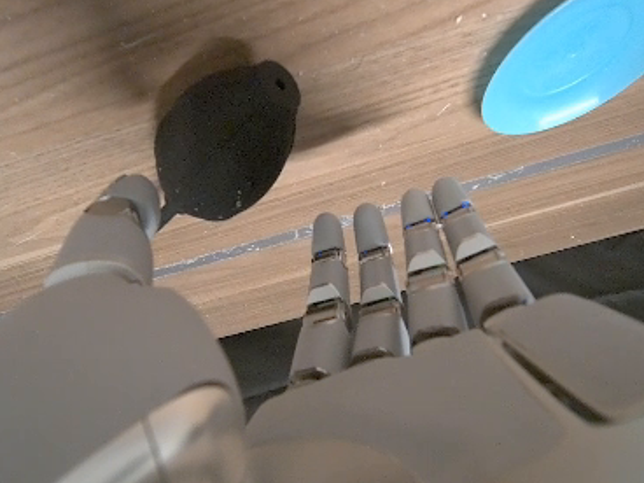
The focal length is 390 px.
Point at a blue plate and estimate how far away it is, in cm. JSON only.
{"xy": [595, 44], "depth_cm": 19.6}
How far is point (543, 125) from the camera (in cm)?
23.4
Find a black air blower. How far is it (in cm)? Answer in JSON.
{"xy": [223, 140], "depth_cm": 14.6}
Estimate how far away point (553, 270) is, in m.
0.535
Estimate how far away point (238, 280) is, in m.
0.392
